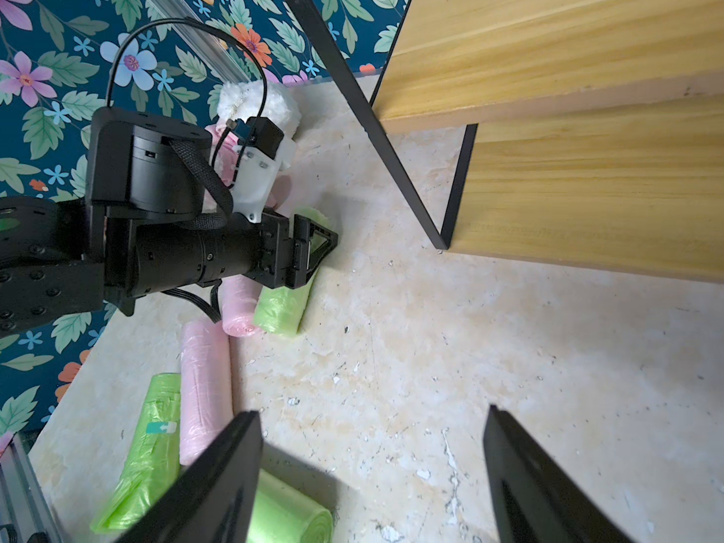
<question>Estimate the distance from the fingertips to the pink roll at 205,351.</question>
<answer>Close to 329 mm.</answer>
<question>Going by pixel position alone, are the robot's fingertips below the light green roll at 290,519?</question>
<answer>No.</answer>
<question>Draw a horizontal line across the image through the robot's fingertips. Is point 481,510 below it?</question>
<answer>Yes.</answer>
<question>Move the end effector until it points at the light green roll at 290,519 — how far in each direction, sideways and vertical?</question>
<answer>Approximately 55 mm left and 192 mm down.</answer>
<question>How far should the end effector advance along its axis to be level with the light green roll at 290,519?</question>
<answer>About 69 mm, forward only.</answer>
